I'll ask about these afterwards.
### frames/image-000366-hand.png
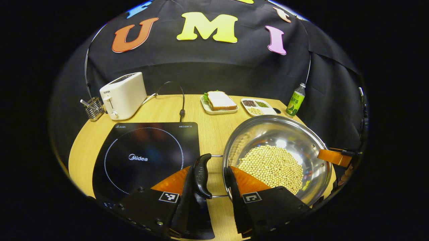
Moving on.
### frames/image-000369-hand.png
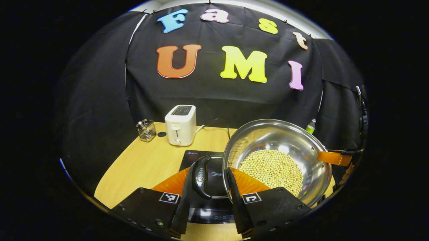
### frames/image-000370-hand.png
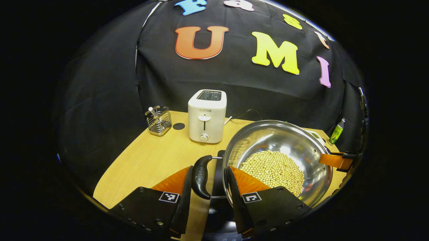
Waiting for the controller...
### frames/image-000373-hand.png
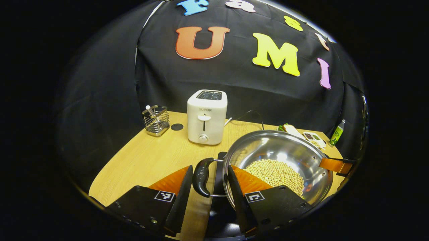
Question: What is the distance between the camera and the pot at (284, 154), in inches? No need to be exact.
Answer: ~9 inches

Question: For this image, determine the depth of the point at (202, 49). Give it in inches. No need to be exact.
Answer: ~18 inches

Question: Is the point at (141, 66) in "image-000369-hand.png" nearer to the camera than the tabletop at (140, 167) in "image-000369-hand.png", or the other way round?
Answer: The tabletop at (140, 167) in "image-000369-hand.png"

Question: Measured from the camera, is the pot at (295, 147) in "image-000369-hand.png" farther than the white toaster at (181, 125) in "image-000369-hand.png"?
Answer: No

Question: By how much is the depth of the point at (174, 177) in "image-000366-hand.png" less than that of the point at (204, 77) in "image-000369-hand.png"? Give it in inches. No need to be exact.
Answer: 21 inches

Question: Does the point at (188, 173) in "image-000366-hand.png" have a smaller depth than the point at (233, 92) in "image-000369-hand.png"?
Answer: Yes

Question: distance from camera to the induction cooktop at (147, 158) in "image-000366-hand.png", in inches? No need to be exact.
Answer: ~7 inches

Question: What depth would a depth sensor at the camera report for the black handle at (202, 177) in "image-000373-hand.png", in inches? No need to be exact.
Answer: ~5 inches

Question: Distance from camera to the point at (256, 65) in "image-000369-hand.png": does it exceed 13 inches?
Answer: Yes

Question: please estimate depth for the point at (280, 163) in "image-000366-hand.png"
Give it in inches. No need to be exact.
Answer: ~8 inches

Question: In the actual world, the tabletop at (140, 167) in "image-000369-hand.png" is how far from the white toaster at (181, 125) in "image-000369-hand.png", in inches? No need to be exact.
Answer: ~11 inches

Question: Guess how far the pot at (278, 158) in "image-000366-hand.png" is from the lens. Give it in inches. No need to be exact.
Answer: ~9 inches

